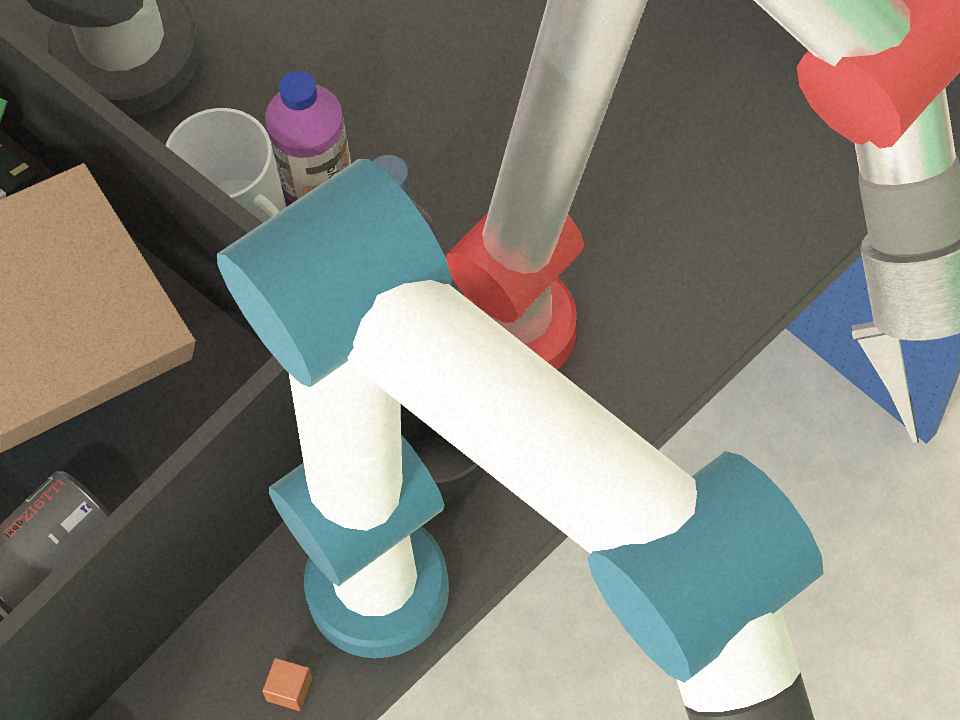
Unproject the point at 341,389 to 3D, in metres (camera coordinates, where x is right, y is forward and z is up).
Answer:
(-0.079, 1.183, -0.017)

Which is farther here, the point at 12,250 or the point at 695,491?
the point at 12,250

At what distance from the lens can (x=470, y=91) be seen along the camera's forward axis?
1.861 metres

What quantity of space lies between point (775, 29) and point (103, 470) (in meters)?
0.716

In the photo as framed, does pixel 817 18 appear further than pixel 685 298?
No

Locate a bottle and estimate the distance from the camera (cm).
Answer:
[306, 134], 171.6 cm

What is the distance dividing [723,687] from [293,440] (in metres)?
0.580

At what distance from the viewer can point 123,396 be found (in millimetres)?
1736

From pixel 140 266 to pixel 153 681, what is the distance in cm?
32.8

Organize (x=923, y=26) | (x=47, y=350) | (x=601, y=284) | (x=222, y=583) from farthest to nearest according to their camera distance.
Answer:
(x=601, y=284) → (x=222, y=583) → (x=47, y=350) → (x=923, y=26)

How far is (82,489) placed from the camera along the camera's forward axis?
1621 millimetres

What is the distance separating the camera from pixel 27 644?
144.5 centimetres

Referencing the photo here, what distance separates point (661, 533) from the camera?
1082mm

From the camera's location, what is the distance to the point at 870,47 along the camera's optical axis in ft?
3.862

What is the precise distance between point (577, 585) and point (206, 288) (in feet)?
3.096

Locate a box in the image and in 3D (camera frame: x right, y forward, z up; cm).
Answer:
(75, 307), at (-30.1, 154.7, 3.9)

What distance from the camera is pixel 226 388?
1736 mm

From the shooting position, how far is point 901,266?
1.249 metres

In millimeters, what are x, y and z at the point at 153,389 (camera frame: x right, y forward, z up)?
(-273, 1738, -25)
